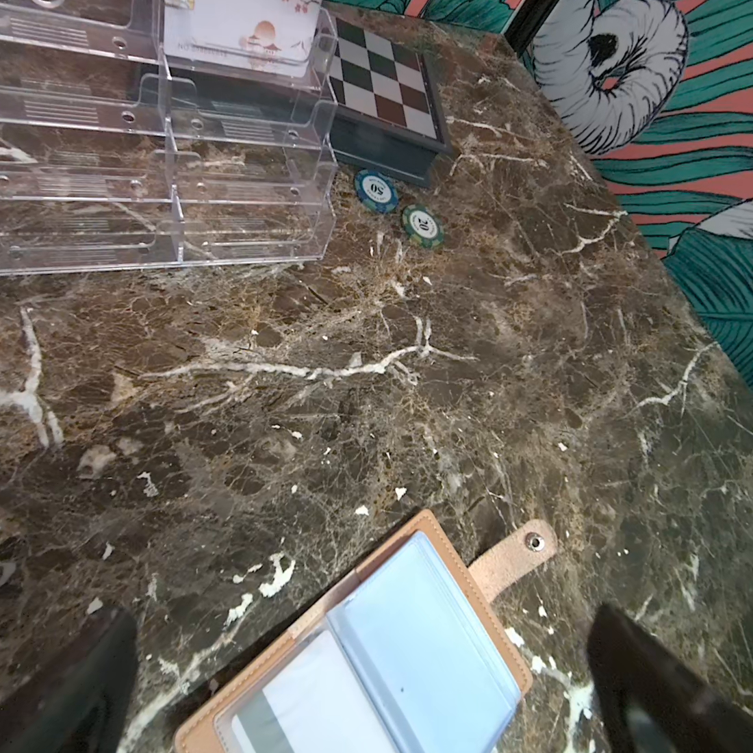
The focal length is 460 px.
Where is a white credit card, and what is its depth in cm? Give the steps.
Location: (241, 18)
Endpoints: (165, 23), (315, 23)
Size in the image = 315 - 165 = 150 px
Physical size ≈ 8.7 cm
Distance = focal length * physical size / size in the image = 460 * 8.7 / 150 = 26.7 cm
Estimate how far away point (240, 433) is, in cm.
25.1
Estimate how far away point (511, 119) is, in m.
0.543
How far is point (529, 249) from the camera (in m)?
0.444
